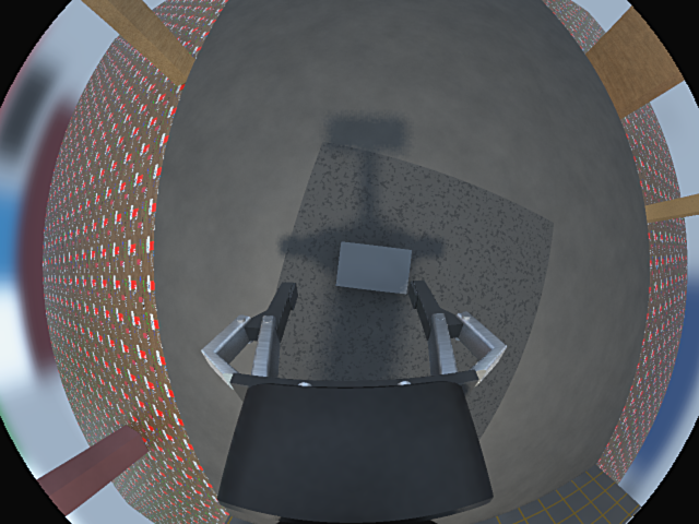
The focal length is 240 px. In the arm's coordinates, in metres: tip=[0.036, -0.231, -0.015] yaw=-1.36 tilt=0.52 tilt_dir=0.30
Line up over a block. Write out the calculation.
Block: at (374, 268)
Where the gripper would land: (356, 282)
Error right in the image ≈ 0.015 m
Error up in the image ≈ 0.012 m
Image right, in the arm's axes = (cos(yaw), sin(yaw)) = (cos(-1.36), sin(-1.36)) = (0.209, -0.978)
Image up, in the arm's axes = (-sin(yaw), cos(yaw)) = (0.978, 0.209)
Move = error right * image right + error up * image up = 0.015 * (0.209, -0.978) + 0.012 * (0.978, 0.209) = (0.015, -0.012) m
New position = tip + move = (0.036, -0.231) + (0.015, -0.012) = (0.051, -0.243) m
Distance to move = sqrt(0.015^2 + (-0.012)^2) = 0.019 m
Lined up before moving (within 0.02 m)? 0.019 < 0.02, so yes
